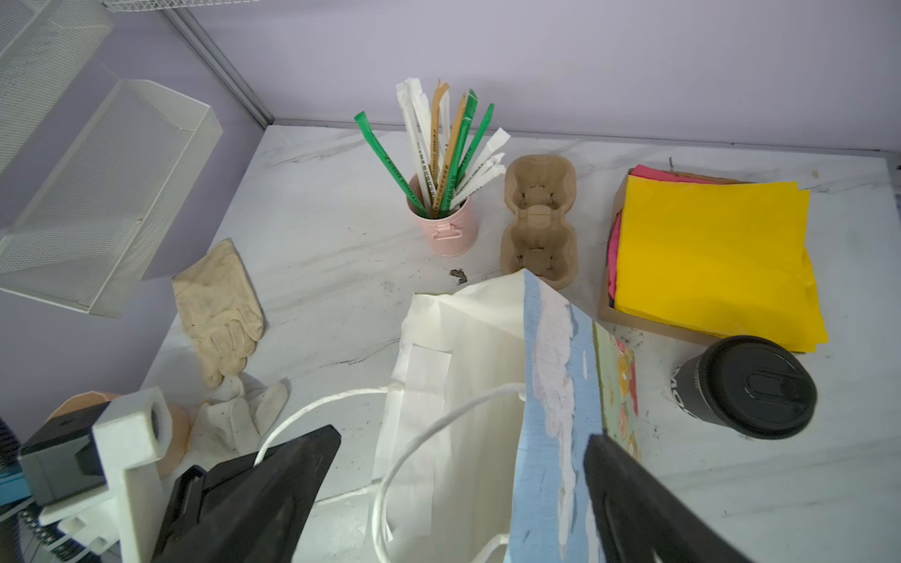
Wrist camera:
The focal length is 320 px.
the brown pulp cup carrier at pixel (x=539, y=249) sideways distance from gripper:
15.2 cm to the right
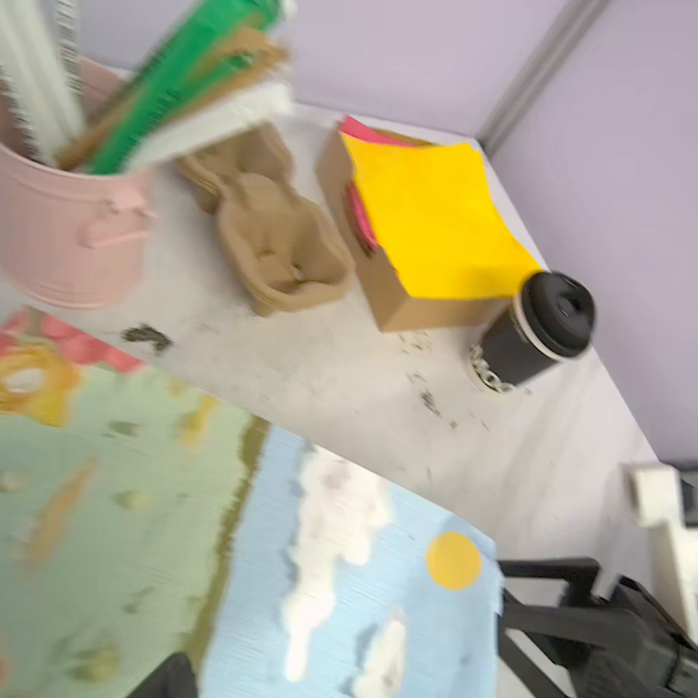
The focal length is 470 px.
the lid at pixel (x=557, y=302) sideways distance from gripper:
15.6 cm to the right
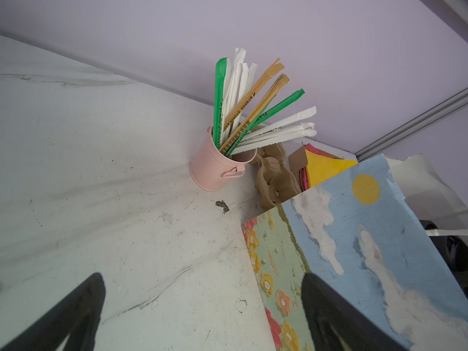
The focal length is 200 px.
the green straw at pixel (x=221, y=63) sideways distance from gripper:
2.3 cm to the right
